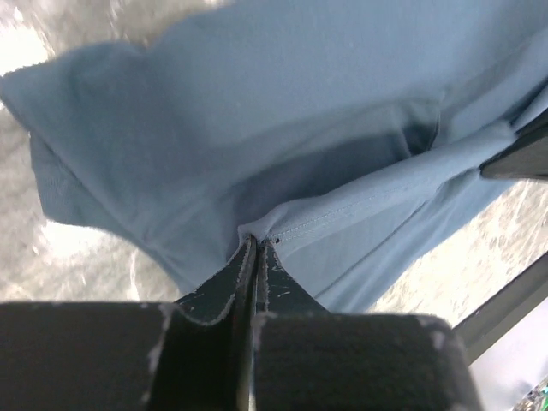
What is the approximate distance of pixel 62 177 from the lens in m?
0.162

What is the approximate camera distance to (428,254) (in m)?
0.345

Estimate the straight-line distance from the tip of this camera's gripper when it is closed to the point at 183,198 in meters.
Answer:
0.067

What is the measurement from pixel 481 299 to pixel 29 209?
0.514m

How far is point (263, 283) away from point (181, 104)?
119 mm

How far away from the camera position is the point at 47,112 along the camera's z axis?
147 millimetres

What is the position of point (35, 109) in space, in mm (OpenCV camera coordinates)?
(-104, -43, 145)

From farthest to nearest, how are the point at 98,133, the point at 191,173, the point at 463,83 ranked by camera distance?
the point at 463,83 → the point at 191,173 → the point at 98,133

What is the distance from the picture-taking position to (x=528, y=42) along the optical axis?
0.285 m

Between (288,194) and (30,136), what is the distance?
0.473ft

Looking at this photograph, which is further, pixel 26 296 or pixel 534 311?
pixel 534 311

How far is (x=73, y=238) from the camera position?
179 millimetres

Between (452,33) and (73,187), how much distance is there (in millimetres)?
270

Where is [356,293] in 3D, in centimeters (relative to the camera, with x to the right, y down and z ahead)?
(7.1, 7.3, 28.4)

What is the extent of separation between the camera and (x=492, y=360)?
21.93 inches

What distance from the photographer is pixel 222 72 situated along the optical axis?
176 millimetres

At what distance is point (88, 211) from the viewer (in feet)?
0.569

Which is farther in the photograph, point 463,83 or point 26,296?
point 463,83

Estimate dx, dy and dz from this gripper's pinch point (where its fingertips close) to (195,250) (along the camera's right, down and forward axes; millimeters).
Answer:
(-41, 8, 56)

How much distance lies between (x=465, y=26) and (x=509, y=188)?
0.206 m

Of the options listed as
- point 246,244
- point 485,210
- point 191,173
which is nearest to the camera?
point 246,244

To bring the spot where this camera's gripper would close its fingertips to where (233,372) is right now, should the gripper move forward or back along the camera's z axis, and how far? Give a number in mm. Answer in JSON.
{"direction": "back", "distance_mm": 84}

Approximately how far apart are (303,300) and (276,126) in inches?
5.67

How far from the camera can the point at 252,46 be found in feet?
0.586

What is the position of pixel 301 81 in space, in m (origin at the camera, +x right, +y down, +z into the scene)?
(0.018, -0.076, 0.202)

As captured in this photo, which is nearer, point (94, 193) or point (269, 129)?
point (94, 193)

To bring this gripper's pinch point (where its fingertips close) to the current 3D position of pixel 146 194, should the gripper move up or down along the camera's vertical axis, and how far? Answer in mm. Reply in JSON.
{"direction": "up", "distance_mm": 25}
